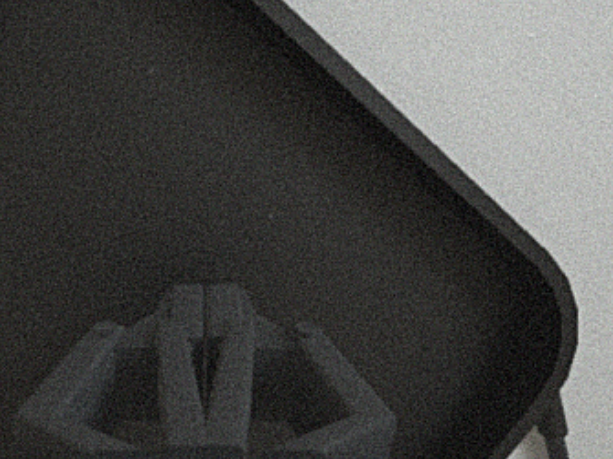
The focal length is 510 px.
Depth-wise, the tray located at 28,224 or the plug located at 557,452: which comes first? tray
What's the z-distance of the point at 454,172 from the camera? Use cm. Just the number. 16.0
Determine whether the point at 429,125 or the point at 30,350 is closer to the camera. point at 30,350
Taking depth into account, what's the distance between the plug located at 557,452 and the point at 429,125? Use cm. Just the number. 12.5
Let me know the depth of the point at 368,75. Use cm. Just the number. 16.8
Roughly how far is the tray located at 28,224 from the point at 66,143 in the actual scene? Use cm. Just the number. 2.6
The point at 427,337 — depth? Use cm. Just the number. 18.5
